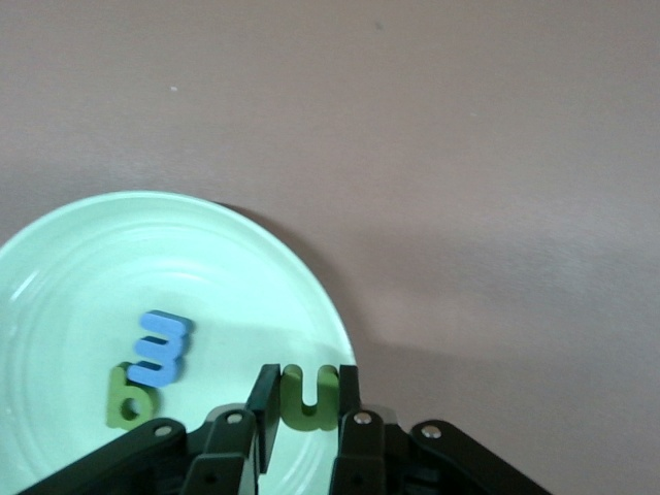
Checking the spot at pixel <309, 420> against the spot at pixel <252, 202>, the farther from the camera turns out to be the spot at pixel <252, 202>.
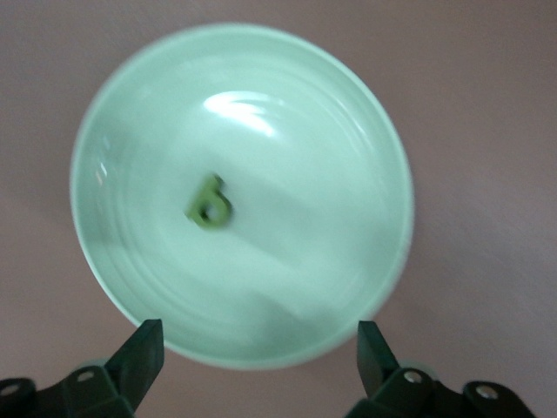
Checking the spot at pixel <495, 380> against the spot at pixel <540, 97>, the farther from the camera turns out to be the spot at pixel <495, 380>.
